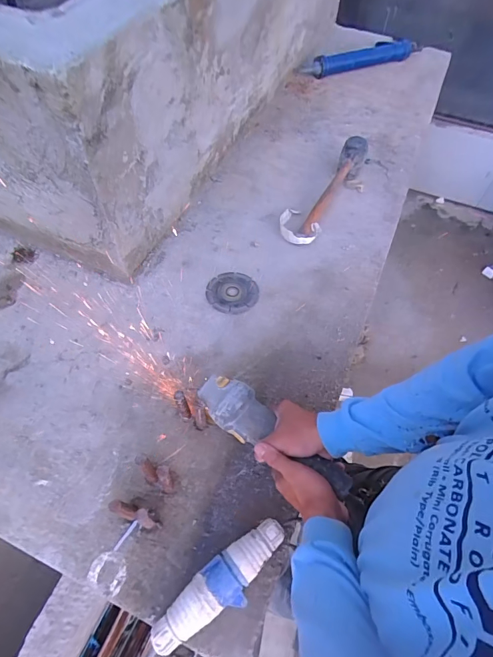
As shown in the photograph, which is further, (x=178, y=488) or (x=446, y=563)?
(x=178, y=488)

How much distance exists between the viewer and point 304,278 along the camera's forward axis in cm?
78.8

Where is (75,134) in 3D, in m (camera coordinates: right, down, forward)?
(-0.227, -0.258, 0.503)

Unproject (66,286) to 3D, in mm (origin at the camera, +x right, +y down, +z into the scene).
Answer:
(-355, -83, 746)

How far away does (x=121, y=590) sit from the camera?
50.5 centimetres

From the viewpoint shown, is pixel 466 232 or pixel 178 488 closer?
pixel 178 488

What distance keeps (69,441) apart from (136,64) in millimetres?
575

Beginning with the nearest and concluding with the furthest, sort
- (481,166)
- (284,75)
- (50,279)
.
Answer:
1. (50,279)
2. (284,75)
3. (481,166)

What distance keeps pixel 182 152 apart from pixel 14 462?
2.060ft

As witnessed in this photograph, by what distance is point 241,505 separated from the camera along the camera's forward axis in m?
0.566

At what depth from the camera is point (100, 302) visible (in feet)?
2.359

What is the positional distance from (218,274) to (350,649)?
62.6cm

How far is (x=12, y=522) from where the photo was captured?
54.0 centimetres

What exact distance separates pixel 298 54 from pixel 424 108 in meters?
0.412

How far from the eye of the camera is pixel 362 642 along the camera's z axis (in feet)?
0.907

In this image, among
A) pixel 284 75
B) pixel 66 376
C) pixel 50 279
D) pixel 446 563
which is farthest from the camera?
pixel 284 75

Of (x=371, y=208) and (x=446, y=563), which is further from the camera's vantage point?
(x=371, y=208)

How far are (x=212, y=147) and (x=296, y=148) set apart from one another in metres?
0.283

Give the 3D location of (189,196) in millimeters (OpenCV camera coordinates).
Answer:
(-129, -299, 860)

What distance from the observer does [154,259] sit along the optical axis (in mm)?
797

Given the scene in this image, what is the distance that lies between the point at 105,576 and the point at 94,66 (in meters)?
0.669

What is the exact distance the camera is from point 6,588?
1.087 metres

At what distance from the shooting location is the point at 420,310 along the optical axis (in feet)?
5.235
